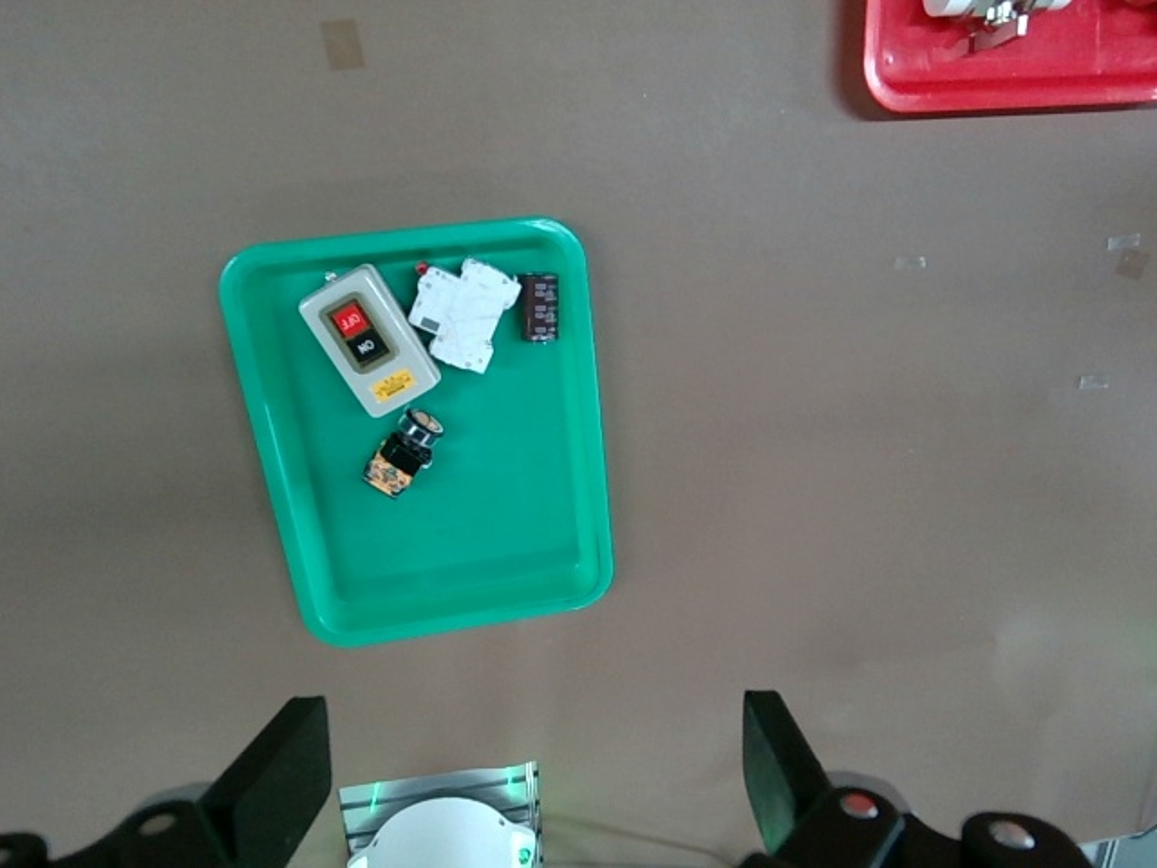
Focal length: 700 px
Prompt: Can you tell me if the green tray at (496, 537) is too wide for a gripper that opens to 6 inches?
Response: yes

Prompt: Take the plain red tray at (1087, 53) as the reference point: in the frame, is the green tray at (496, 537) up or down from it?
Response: down

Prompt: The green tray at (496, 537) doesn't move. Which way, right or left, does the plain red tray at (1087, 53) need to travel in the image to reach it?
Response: left

